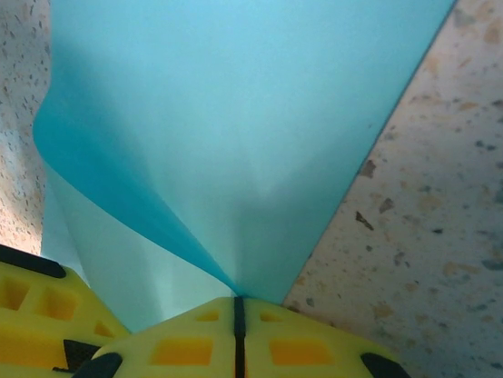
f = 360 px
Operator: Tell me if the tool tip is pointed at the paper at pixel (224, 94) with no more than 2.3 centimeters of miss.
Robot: Nope.
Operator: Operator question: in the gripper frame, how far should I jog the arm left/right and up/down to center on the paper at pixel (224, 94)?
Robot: 0.4 centimeters to the left, then 5.6 centimeters up.
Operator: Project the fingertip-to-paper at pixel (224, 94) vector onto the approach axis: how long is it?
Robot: About 0.7 centimeters.
